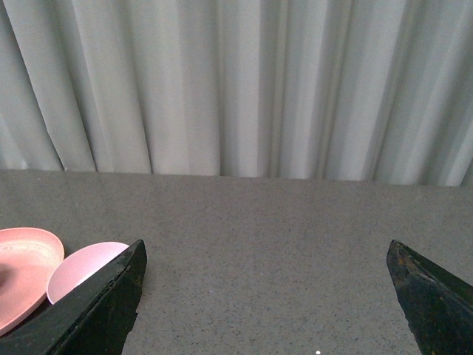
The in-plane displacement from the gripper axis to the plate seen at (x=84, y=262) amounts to 0.241 metres left and 0.262 metres down.
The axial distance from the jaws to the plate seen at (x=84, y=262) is 0.247 metres.
